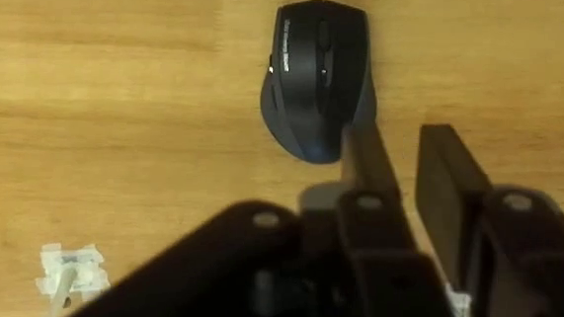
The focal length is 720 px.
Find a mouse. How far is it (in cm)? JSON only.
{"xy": [320, 86], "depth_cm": 41.8}
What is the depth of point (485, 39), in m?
0.449
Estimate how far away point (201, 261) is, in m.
0.109
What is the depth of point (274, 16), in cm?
44.4
